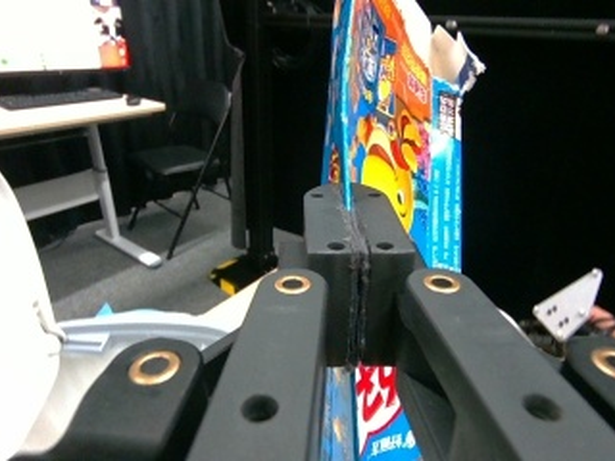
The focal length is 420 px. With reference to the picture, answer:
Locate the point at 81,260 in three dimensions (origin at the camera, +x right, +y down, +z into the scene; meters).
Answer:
(-1.110, 0.147, 2.059)

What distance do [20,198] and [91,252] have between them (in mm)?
438

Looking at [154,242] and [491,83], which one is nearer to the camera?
[491,83]

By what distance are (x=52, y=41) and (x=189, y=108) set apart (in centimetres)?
68.1

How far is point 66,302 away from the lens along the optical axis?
1.761m

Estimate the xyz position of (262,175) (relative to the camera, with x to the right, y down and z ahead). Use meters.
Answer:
(-0.175, -0.214, 1.636)

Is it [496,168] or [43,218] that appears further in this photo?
[43,218]

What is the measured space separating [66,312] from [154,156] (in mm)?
836

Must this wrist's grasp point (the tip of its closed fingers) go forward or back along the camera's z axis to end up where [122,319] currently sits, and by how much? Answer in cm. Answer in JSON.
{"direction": "forward", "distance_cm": 13.5}

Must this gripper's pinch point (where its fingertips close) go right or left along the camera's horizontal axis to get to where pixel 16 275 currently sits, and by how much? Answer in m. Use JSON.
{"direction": "left", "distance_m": 0.158}

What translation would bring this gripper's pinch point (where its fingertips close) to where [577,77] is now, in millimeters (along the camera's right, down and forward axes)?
(569, -330, 769)

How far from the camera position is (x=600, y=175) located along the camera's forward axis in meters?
0.895

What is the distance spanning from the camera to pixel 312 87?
4.748ft

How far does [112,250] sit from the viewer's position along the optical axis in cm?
215.5

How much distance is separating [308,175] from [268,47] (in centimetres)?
47.6

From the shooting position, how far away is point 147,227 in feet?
7.775

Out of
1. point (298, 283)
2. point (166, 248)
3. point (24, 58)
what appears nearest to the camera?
point (298, 283)

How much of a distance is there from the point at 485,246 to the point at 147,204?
2105 millimetres

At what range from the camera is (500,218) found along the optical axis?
1091mm

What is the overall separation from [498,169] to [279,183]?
0.874 m

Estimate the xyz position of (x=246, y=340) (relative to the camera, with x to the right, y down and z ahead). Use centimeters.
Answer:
(-0.9, 1.7, 6.2)

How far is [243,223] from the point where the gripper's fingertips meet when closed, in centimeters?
164.7

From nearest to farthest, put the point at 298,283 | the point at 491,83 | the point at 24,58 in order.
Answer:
the point at 298,283 → the point at 491,83 → the point at 24,58

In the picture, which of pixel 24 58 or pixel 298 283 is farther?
pixel 24 58

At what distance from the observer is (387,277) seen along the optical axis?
8.6 cm

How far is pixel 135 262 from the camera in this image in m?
2.062

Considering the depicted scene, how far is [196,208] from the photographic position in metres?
2.638
